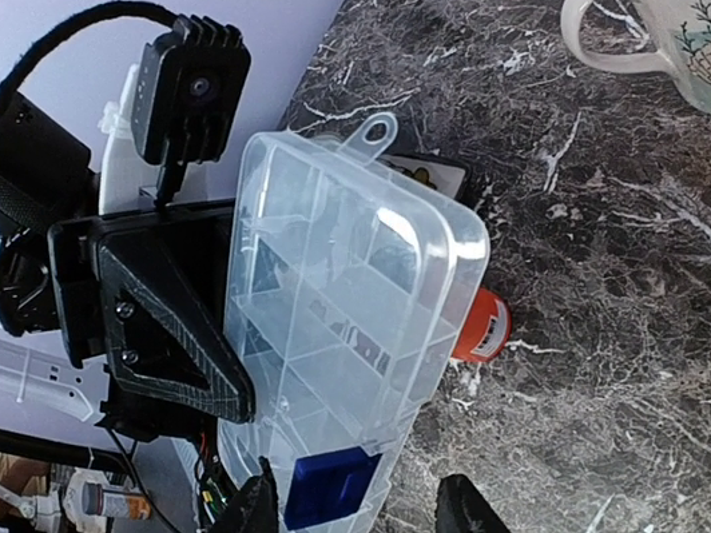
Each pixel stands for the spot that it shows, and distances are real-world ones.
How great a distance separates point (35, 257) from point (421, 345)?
24.5cm

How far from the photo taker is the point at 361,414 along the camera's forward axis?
0.092 m

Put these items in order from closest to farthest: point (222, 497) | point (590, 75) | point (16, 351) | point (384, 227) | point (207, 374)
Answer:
point (384, 227)
point (207, 374)
point (590, 75)
point (16, 351)
point (222, 497)

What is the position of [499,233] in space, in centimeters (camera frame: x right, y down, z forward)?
(10.8, -2.5, 33.2)

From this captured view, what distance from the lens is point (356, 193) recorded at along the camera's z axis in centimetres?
8.6

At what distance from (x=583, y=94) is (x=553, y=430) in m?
0.246

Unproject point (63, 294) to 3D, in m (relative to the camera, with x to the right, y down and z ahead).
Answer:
(-0.115, 0.011, 0.155)

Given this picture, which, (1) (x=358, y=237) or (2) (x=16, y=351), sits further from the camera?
(2) (x=16, y=351)

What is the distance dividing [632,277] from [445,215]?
0.748 ft

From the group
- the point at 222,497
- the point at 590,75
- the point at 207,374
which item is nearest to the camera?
the point at 207,374

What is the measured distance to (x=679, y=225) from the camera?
23.1 cm

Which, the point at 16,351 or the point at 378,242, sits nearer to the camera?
the point at 378,242

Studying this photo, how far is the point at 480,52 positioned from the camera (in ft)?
1.318

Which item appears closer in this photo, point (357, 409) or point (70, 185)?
point (357, 409)

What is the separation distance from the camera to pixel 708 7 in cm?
14.6

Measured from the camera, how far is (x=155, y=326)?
16.0 centimetres

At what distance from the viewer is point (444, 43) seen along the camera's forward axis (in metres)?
0.447

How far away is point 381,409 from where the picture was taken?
3.50 inches

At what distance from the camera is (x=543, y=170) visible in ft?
1.043

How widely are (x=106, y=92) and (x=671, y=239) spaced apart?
679mm

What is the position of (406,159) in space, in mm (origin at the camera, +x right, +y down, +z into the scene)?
(46, -96, 403)

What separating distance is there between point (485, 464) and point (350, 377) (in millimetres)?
232

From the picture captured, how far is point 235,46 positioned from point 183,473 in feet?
1.931
